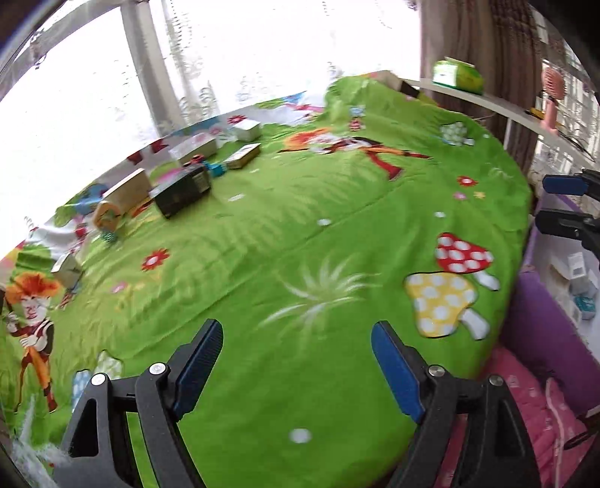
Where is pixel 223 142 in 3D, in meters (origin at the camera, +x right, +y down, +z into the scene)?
(-0.165, -0.264, 0.457)

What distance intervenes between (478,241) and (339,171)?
0.621 feet

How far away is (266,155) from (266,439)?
385 millimetres

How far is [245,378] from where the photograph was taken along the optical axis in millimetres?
132

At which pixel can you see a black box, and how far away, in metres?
[184,189], 0.279 metres

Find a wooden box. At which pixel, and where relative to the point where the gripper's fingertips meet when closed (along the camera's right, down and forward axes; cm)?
(127, 189), offset (-30.9, -16.3, 19.6)

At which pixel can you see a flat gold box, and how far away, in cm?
(244, 155), 34.3 cm

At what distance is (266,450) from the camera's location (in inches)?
3.90

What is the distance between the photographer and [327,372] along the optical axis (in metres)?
0.13

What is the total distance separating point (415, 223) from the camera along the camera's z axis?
0.20 metres

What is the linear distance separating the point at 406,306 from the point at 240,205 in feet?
0.68

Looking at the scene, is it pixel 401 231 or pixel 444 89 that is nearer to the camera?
pixel 401 231

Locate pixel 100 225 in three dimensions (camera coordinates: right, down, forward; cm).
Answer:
(-30.7, -5.4, 26.4)

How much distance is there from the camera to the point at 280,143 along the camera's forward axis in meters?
0.40

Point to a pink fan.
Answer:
(551,94)

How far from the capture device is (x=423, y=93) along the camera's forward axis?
0.31 meters

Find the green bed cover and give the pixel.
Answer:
(300,233)

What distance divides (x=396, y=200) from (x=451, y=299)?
0.411 ft

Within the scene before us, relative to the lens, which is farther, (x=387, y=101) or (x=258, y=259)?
(x=387, y=101)

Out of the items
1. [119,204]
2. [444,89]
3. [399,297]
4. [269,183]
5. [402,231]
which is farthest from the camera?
[444,89]

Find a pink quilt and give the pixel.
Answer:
(525,405)

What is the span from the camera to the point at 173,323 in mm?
166

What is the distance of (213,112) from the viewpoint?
0.47m
